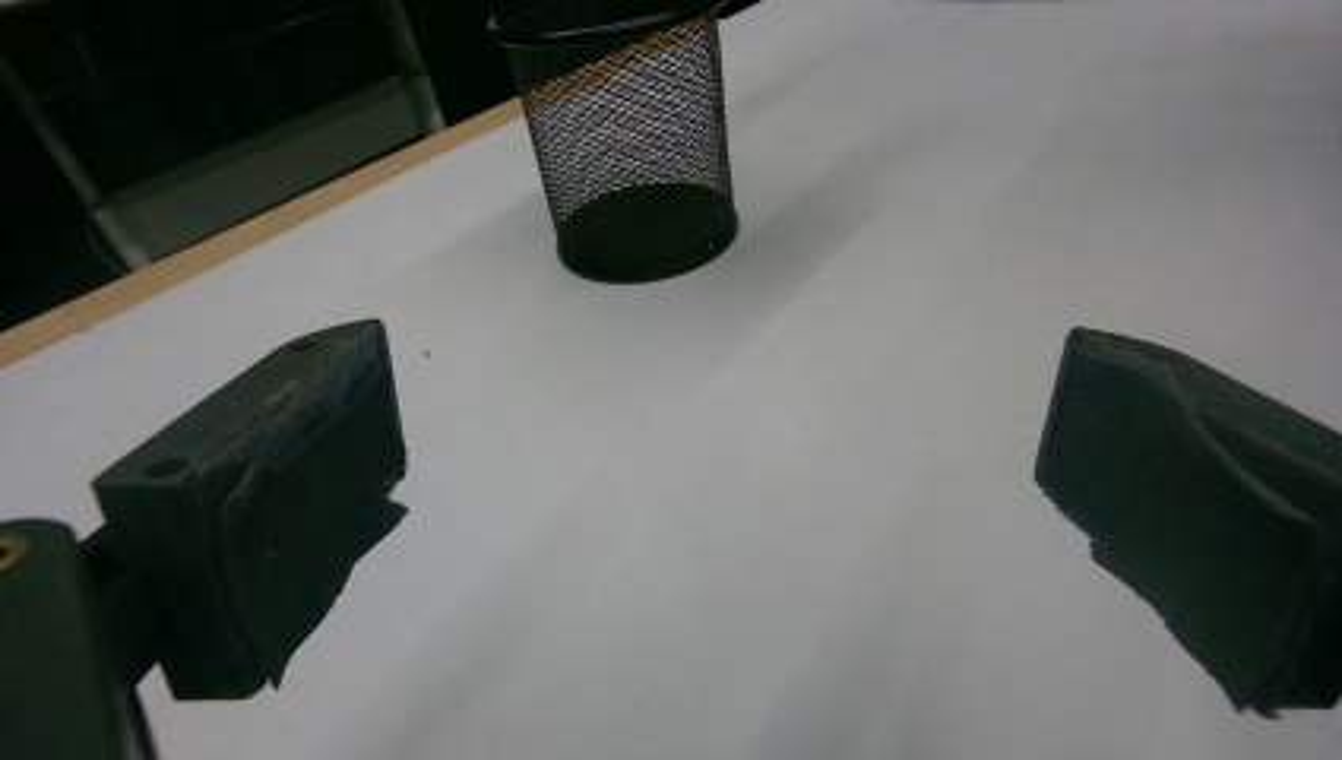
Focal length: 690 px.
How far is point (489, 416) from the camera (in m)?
0.234
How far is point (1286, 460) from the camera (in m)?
0.060
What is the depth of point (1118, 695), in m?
0.137
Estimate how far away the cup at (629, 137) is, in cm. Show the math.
Physical size ≈ 7.5 cm
Edge pixels: (533, 143), (726, 132)
Size in the image = √((726 − 533)² + (143 − 132)²) = 193 px
Depth = focal length × physical size ÷ size in the image = 690 × 7.5 ÷ 193 = 26.8 cm
